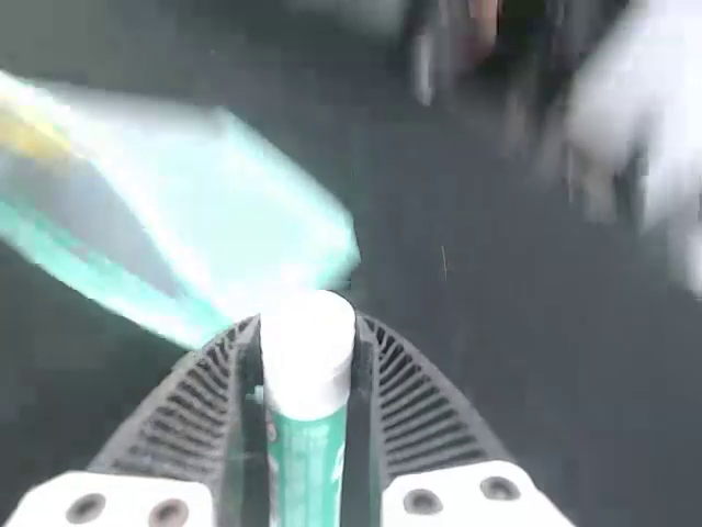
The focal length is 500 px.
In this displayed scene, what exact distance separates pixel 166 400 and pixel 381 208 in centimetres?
31.0

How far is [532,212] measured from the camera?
433 mm

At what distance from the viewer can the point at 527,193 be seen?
1.456 feet

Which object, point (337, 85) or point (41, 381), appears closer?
point (41, 381)

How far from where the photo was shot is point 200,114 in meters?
0.396

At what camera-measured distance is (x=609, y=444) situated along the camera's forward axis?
1.096ft

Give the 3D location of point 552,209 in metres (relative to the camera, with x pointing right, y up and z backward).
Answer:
(0.183, 0.042, -0.442)

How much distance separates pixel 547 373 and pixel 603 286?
0.352ft

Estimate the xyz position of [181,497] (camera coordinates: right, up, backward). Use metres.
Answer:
(-0.024, -0.035, -0.073)

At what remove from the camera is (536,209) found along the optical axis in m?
0.437

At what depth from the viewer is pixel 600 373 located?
0.362 m

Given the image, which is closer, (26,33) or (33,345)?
(33,345)

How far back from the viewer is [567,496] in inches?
12.12

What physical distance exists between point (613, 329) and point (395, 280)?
0.583 ft

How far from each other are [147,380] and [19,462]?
2.73 inches

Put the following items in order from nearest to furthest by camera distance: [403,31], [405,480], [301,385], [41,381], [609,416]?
[405,480] < [301,385] < [41,381] < [609,416] < [403,31]

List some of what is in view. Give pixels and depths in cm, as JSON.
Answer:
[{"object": "white-capped teal stick", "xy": [307, 361], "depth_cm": 11.7}]

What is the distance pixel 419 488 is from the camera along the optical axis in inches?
3.00
